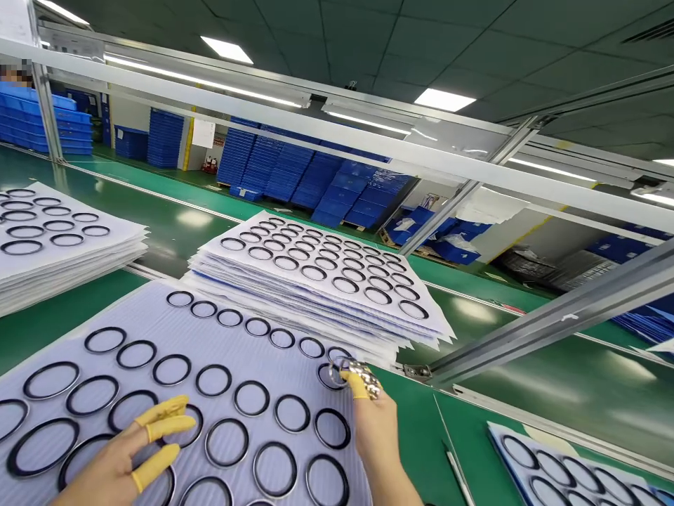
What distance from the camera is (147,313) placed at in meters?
0.345

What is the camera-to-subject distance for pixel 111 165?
1.328 meters

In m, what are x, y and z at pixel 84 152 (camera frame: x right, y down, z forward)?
(-1.782, -0.977, 1.122)

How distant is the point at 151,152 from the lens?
397.2 cm

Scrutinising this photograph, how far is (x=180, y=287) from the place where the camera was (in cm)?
42.9

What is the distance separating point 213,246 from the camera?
0.405 meters

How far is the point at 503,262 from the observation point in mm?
7201

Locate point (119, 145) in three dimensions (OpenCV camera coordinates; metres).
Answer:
(-4.622, -3.158, 3.615)

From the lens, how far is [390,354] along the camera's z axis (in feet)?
1.822

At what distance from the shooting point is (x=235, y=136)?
3.318 meters

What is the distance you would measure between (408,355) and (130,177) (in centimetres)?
236.6

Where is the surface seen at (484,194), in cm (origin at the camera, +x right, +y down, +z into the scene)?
(50.6, -28.3, 99.4)

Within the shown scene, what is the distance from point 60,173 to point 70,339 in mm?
1647

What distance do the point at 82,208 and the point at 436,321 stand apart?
916 millimetres

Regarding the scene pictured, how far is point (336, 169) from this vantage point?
12.767 feet

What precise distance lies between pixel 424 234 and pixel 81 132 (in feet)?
7.490
